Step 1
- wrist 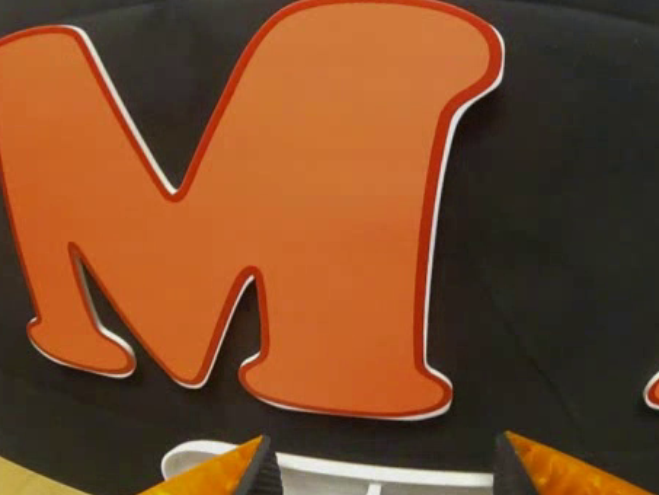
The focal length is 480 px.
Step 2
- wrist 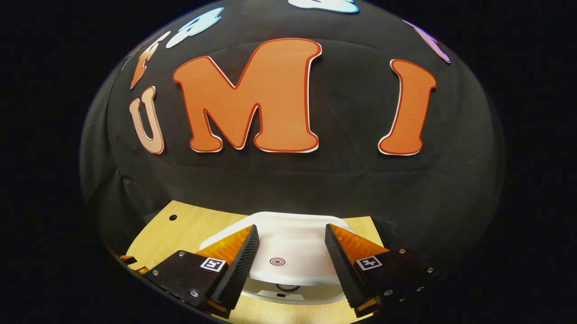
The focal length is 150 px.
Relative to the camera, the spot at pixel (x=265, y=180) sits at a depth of 41.6 centimetres.
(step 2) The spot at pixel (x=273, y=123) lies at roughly 29.3 centimetres from the camera.
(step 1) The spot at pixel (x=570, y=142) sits 21.6 centimetres from the camera.
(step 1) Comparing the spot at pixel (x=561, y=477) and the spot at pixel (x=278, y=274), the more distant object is the spot at pixel (x=278, y=274).
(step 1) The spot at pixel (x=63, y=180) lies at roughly 26.8 centimetres from the camera.
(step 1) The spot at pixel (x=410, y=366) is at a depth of 28.3 centimetres.
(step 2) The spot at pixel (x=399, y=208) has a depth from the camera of 45.2 centimetres.
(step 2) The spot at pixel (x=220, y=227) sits 51.8 centimetres from the camera.
